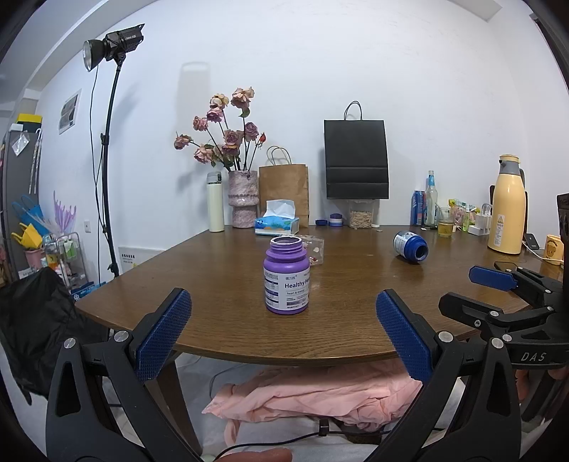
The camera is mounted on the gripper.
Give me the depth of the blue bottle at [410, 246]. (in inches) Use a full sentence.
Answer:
From where the picture was taken, the blue bottle at [410, 246] is about 17.0 inches away.
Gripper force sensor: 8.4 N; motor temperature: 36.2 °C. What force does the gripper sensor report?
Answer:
The gripper force sensor reports 8.4 N.
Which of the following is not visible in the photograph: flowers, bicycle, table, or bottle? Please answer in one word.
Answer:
Bicycle
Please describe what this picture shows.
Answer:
The picture shows a brown table holding a purple bottle and various other items, including a vase of flowers and paper bags, with a black gripper with blue pads in the foreground.
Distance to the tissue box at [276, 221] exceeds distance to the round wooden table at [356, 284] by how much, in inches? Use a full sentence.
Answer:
From the camera, the tissue box at [276, 221] is more distant than the round wooden table at [356, 284] by 14.9 inches.
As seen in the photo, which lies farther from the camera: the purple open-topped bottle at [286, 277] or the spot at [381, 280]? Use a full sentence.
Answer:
Between the purple open-topped bottle at [286, 277] and the spot at [381, 280], the one lying at greater depth is the spot at [381, 280].
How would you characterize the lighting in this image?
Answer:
The scene is brightly and clearly lit.
